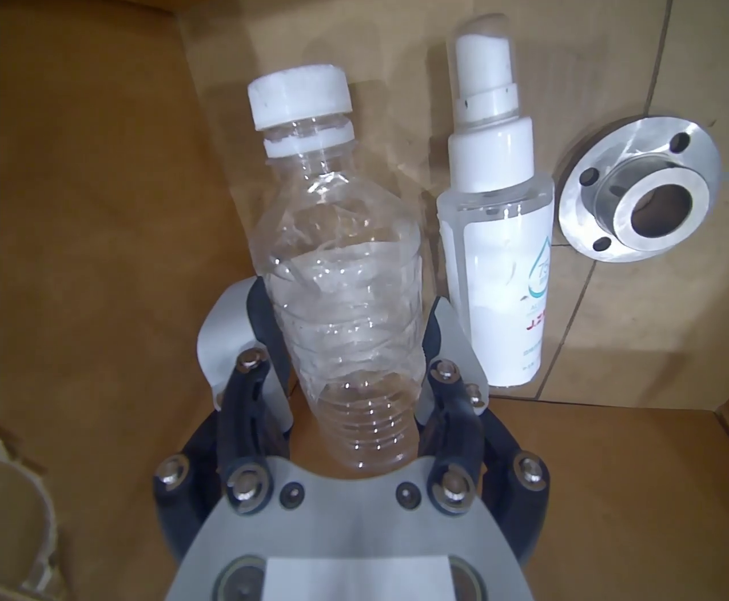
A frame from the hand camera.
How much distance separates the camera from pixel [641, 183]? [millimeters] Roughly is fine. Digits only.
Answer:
88
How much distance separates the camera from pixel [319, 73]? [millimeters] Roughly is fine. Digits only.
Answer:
72
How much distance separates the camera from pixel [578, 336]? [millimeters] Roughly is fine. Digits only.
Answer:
150
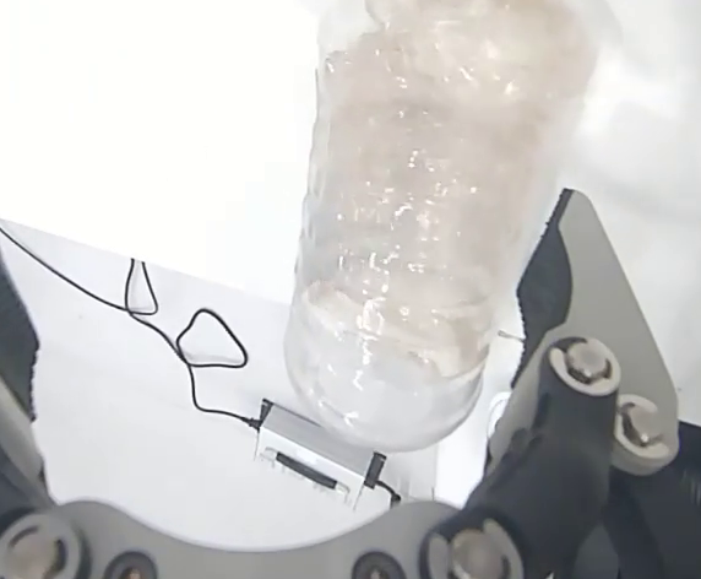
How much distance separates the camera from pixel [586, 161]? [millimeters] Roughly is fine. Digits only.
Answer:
188
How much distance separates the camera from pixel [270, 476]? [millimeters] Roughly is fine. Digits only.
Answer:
1500
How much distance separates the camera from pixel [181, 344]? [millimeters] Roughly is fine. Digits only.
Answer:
1317
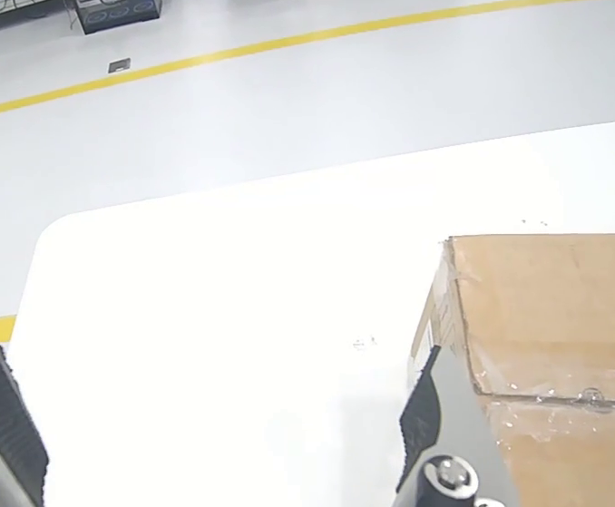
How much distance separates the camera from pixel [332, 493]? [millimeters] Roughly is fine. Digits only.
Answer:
354
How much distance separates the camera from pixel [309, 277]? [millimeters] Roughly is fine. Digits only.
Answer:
513
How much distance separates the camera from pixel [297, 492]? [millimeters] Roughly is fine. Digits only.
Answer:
354
